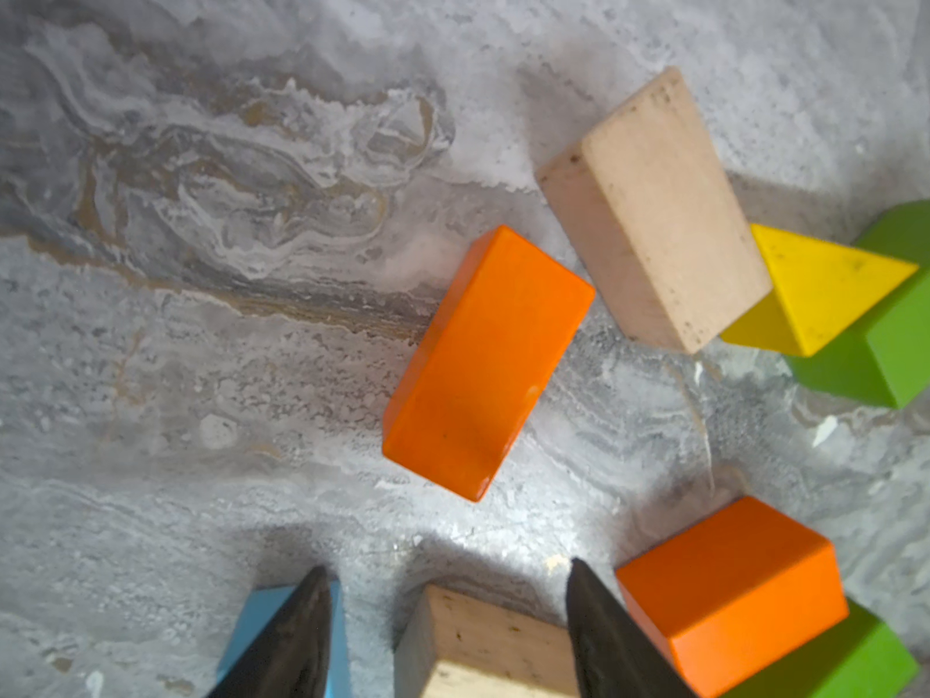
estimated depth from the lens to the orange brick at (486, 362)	9.3 cm
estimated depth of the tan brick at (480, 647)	11.6 cm
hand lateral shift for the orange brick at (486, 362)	0.9 cm right
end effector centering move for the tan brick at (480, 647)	0.9 cm right, 3.6 cm down
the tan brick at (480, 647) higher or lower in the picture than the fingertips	lower
